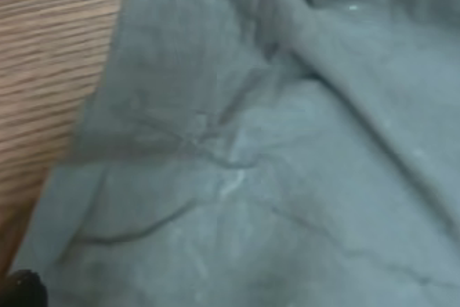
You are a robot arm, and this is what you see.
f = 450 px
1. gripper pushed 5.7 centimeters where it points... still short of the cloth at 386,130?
Yep
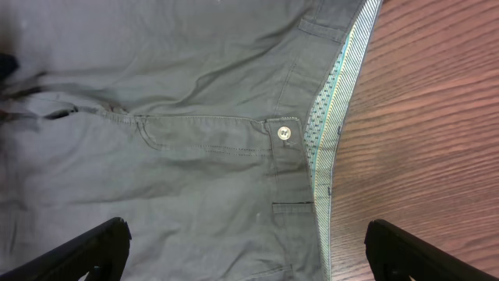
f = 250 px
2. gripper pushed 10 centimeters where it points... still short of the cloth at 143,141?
Yep
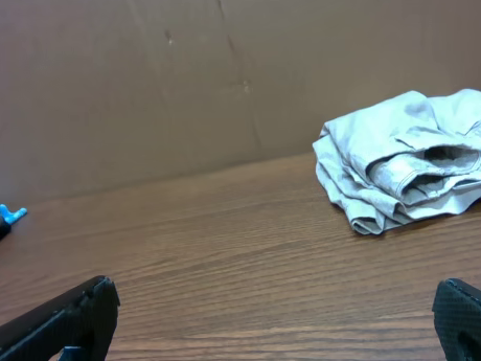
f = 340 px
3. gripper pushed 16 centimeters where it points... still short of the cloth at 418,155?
Yep
